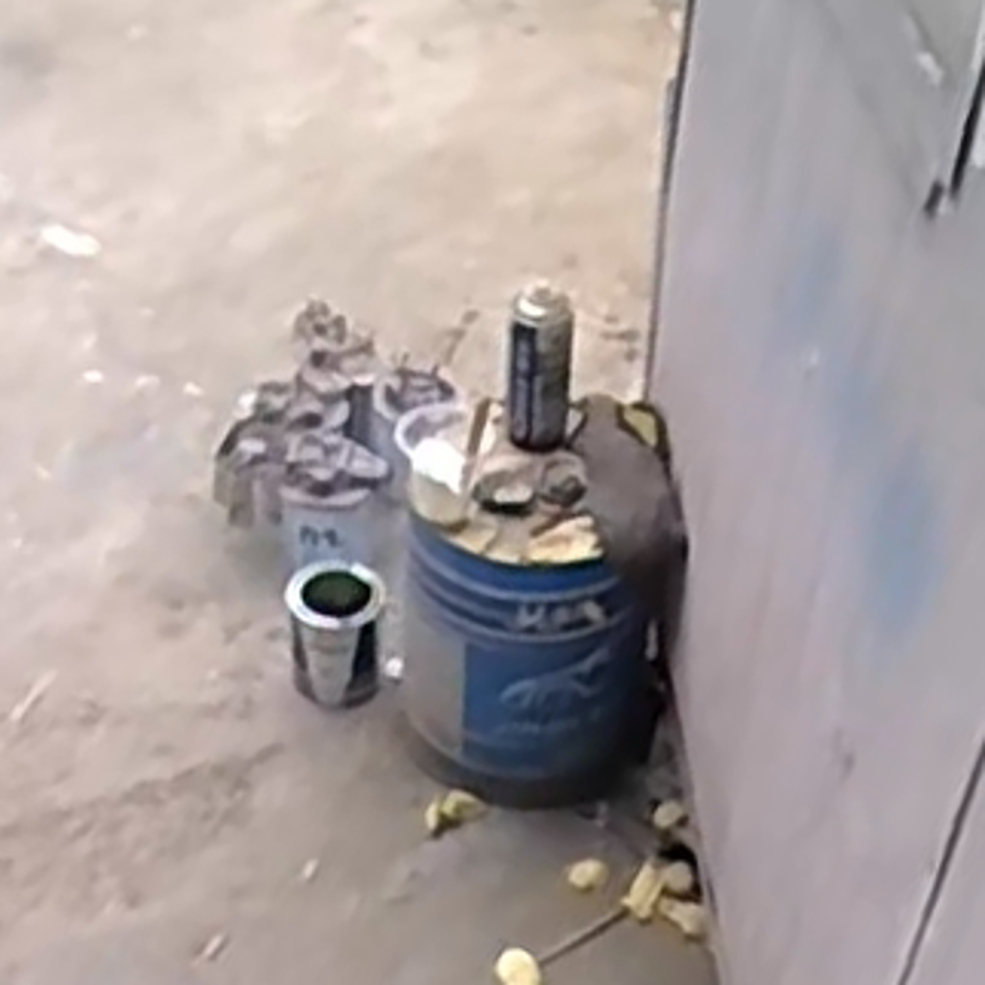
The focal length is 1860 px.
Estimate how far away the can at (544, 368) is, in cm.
187.5
